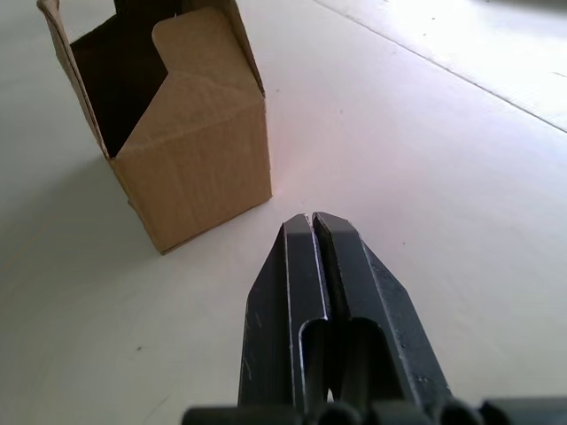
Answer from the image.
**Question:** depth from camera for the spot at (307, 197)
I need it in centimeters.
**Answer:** 18.0 cm

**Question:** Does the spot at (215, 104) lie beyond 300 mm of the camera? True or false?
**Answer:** false

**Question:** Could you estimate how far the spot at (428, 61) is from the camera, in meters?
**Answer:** 0.260 m

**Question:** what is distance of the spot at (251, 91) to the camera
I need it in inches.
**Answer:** 5.4 in

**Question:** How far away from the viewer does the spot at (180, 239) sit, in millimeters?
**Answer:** 163 mm

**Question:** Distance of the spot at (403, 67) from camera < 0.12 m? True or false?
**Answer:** false

